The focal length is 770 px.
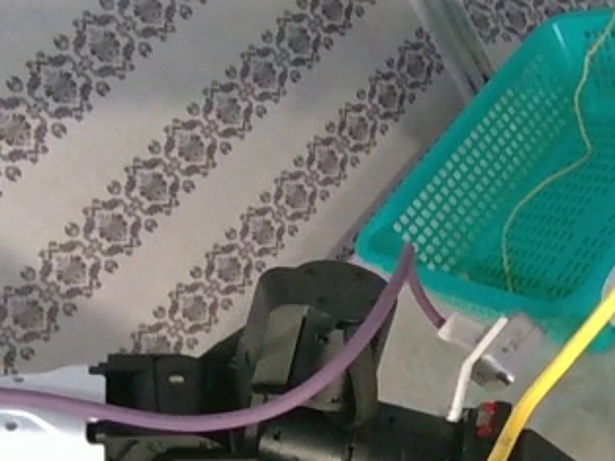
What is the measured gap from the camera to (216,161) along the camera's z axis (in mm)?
869

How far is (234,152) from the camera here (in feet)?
2.885

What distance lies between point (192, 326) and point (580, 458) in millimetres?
478

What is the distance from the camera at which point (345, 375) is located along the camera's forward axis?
0.371 metres

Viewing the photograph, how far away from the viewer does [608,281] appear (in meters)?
0.512

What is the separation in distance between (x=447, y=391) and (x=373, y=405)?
29.3cm

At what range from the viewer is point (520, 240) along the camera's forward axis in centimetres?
74.2

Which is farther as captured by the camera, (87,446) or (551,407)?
(551,407)

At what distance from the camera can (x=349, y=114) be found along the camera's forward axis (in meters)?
0.957

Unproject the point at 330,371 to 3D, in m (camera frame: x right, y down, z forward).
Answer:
(0.011, 0.066, 0.357)

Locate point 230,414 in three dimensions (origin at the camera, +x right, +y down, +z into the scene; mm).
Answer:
(-36, 88, 366)

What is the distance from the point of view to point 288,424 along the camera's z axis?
1.275 ft

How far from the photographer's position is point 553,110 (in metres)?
0.807

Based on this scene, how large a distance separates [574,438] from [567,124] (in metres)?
0.377

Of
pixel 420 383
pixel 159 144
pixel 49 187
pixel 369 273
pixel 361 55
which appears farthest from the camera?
pixel 361 55

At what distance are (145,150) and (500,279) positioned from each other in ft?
1.268

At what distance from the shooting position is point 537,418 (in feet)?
1.938

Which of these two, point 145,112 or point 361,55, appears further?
point 361,55

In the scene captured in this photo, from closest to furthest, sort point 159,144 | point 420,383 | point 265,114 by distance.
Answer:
point 420,383 < point 159,144 < point 265,114

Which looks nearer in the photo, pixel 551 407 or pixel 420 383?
pixel 551 407

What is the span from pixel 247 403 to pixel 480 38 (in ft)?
2.466

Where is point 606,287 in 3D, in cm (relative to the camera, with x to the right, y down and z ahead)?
(20.3, 3.8, 50.7)

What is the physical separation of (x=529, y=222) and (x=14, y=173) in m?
0.497
